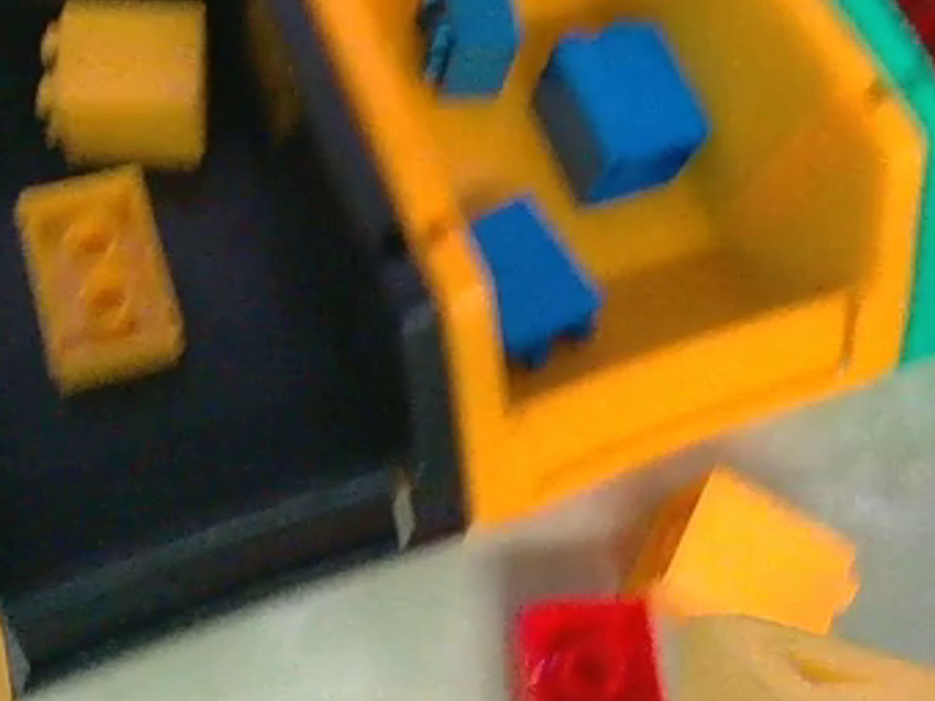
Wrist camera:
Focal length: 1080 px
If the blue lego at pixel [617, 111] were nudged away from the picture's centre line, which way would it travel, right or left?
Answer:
right
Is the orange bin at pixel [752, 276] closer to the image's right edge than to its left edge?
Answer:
yes
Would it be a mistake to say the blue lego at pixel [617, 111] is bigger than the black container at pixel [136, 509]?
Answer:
yes
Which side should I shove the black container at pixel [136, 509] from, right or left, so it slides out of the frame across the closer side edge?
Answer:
right
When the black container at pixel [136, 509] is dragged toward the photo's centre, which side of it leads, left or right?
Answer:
right
